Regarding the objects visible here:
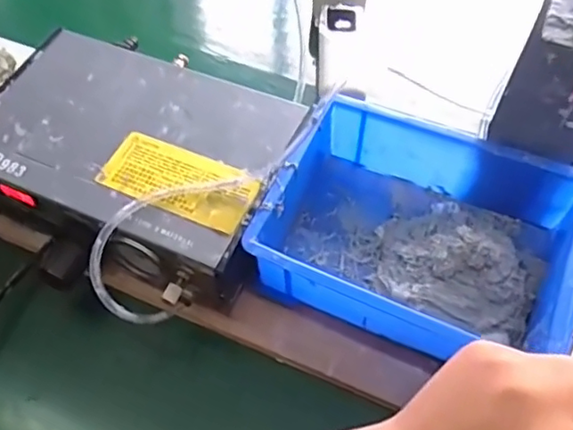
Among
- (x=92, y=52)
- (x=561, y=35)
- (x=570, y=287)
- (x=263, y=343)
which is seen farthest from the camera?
(x=92, y=52)

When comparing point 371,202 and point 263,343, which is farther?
point 371,202

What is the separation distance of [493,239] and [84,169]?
0.28m

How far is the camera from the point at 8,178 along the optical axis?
39.5 centimetres

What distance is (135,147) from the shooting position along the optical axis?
1.340ft

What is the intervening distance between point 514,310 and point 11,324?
13.60 inches

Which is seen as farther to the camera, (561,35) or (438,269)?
(438,269)

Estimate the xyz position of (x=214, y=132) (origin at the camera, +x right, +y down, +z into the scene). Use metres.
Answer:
(-0.051, -0.058, 0.421)

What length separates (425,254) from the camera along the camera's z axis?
1.346 feet

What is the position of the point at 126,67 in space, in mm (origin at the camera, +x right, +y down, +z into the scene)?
(-120, -111, 447)

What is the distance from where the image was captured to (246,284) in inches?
16.29

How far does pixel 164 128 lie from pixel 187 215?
0.08m

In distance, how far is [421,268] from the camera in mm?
409

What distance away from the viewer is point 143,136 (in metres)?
0.41

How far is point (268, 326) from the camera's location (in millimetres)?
406

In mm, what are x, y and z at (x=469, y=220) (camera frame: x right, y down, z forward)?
(128, 4, 428)

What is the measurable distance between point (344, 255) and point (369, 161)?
79 millimetres

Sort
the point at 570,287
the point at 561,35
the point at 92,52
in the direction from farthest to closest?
the point at 92,52
the point at 570,287
the point at 561,35

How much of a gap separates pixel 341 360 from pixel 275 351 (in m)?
0.04

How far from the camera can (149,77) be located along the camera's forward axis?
0.44m

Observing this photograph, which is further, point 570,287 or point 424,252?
point 424,252

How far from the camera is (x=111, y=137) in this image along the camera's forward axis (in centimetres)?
41.2

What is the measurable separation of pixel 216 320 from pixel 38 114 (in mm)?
194
